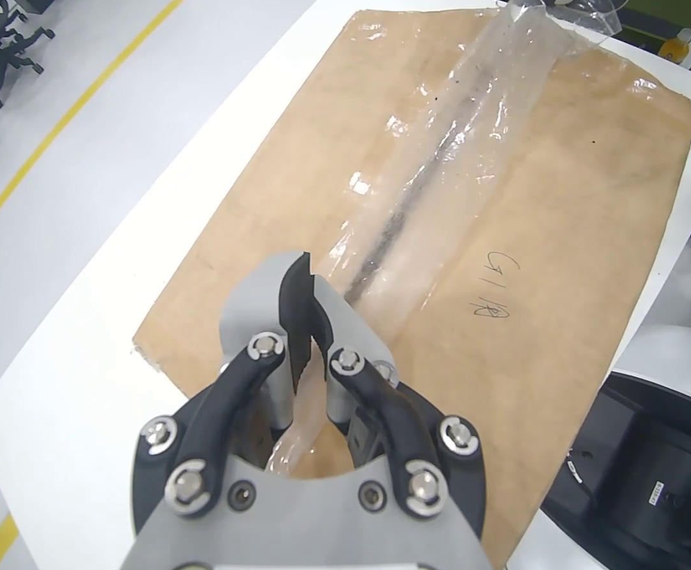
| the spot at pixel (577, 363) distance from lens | 15 cm |
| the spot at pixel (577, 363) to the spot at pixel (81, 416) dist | 52 cm |
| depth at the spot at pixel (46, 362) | 39 cm |
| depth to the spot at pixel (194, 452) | 6 cm |
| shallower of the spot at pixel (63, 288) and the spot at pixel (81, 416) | the spot at pixel (81, 416) |
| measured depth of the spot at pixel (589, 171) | 17 cm |
